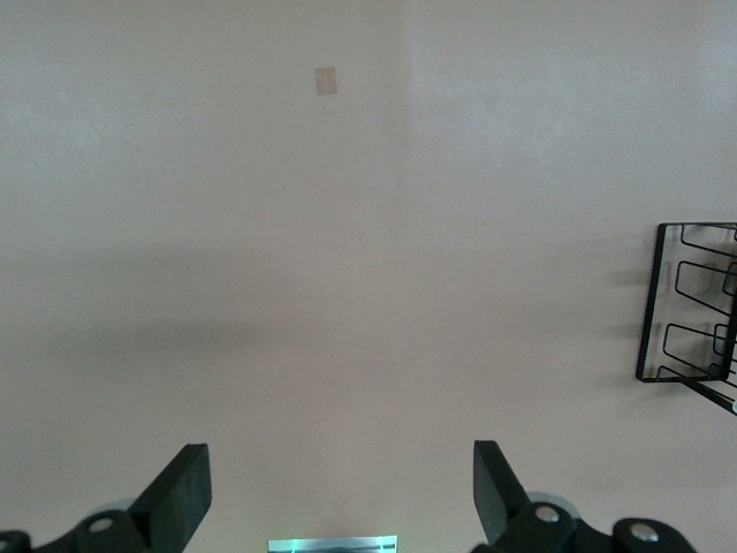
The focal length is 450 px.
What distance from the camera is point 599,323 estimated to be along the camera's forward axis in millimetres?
616

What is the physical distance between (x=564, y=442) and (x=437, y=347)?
0.253 m

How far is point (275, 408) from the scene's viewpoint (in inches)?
24.24

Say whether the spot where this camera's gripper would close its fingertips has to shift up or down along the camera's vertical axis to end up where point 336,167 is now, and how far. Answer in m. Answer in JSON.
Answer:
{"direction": "up", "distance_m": 0.201}

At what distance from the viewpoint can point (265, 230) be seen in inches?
21.93

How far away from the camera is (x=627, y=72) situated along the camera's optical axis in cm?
53.8

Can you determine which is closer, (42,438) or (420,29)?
(420,29)

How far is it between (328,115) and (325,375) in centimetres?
33.4

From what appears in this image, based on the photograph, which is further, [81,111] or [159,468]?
[159,468]

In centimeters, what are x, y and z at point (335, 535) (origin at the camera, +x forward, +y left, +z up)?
(67.3, 5.5, -38.5)

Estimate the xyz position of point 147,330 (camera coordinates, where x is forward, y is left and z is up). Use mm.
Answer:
(578, 292, -63)

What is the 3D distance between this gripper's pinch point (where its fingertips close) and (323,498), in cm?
55.9

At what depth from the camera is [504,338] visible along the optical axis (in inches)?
24.10

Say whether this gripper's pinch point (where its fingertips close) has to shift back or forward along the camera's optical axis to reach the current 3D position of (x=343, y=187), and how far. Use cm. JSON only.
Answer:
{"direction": "forward", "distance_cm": 38.6}

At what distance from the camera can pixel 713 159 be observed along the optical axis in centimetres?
57.1

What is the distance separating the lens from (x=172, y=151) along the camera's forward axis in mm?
527

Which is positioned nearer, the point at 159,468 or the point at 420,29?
the point at 420,29

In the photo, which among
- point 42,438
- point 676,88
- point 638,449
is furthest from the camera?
point 638,449

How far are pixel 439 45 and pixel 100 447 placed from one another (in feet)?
2.256

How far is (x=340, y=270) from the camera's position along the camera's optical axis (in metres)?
0.575

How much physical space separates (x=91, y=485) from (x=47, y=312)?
0.258 m

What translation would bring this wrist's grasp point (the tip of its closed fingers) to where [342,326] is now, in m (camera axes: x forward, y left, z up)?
(0.429, 0.029, 0.003)

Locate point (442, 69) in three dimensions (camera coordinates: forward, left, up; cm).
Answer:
(52.4, -8.3, 25.0)

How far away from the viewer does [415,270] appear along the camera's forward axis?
0.581m

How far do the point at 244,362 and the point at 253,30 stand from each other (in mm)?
405

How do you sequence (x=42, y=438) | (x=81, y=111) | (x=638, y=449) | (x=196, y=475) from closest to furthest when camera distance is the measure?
(x=196, y=475), (x=81, y=111), (x=42, y=438), (x=638, y=449)

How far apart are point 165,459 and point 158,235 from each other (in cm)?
31.7
